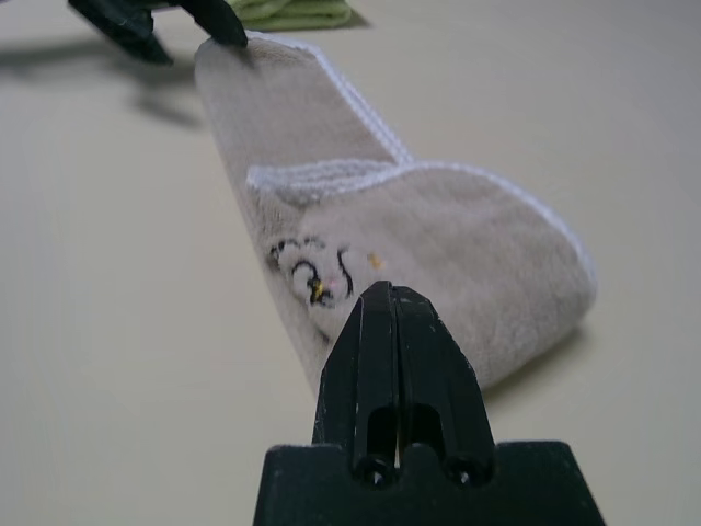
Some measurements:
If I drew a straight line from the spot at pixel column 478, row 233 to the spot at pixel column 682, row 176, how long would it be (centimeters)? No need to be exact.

roughly 26 centimeters

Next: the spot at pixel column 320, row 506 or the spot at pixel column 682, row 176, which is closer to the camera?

the spot at pixel column 320, row 506

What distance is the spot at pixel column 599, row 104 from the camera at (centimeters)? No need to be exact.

roughly 42 centimeters

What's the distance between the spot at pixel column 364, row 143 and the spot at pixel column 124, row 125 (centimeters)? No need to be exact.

roughly 16 centimeters

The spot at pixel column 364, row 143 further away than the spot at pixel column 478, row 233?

yes

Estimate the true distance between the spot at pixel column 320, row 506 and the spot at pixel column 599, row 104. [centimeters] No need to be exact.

roughly 49 centimeters

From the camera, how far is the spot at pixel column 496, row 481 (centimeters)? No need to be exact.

roughly 6 centimeters

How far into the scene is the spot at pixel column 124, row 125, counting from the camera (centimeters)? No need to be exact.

roughly 29 centimeters

